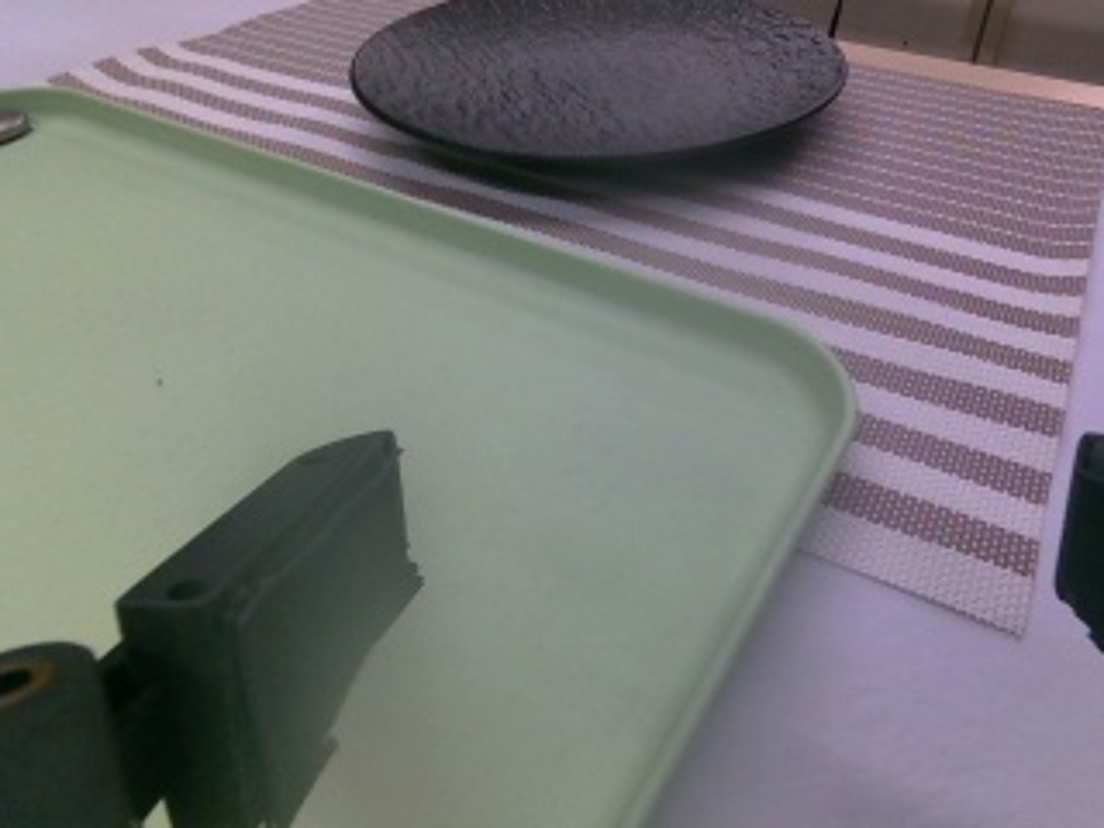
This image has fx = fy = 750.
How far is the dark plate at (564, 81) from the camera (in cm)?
30.0
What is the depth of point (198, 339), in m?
0.208
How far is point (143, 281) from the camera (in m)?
0.228
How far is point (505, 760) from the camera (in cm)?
12.9
